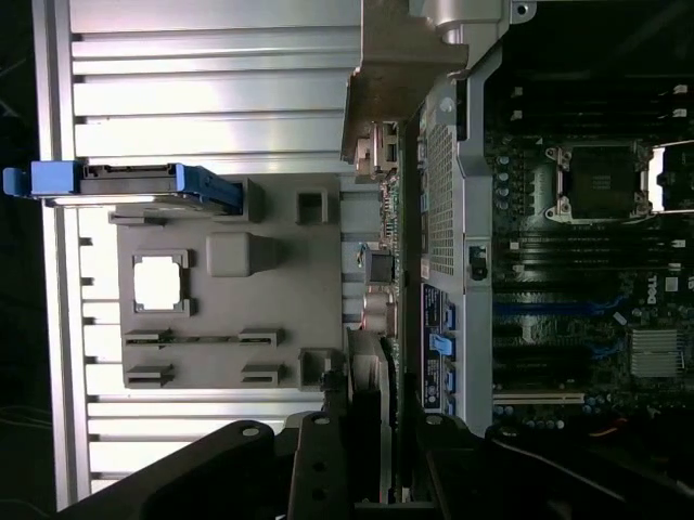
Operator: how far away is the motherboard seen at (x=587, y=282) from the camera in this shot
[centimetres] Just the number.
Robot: 39
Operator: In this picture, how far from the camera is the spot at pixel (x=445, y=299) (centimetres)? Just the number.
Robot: 31
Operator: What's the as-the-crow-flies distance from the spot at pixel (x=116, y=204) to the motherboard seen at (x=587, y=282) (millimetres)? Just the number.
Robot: 392
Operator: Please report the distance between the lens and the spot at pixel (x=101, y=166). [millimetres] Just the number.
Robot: 263
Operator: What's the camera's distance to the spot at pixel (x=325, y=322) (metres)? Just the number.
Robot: 0.42
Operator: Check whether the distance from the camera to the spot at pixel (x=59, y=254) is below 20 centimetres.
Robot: no
